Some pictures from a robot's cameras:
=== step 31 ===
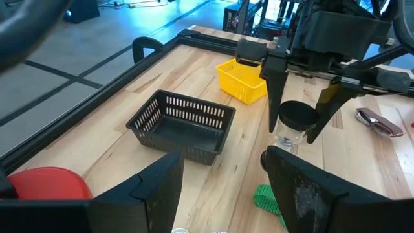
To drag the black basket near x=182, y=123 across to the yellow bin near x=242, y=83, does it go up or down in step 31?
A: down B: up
B: up
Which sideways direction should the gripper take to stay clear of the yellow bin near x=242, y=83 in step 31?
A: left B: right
A: left
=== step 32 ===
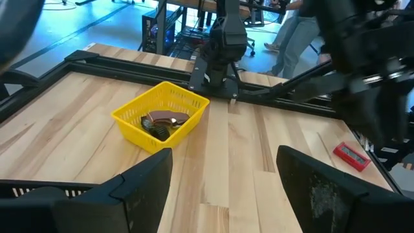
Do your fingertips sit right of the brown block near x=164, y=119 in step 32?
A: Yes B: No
A: Yes
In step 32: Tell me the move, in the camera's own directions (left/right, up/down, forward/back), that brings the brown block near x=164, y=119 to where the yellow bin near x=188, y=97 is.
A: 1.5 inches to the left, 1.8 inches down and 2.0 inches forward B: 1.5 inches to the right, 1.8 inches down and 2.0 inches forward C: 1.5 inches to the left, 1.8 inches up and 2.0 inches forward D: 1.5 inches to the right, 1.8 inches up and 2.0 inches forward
D: 1.5 inches to the right, 1.8 inches up and 2.0 inches forward
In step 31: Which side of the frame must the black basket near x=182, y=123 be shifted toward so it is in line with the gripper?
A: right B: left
A: right
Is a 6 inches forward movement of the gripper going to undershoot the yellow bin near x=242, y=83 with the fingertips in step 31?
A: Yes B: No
A: Yes
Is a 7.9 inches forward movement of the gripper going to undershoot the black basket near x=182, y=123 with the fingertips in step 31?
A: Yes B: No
A: Yes
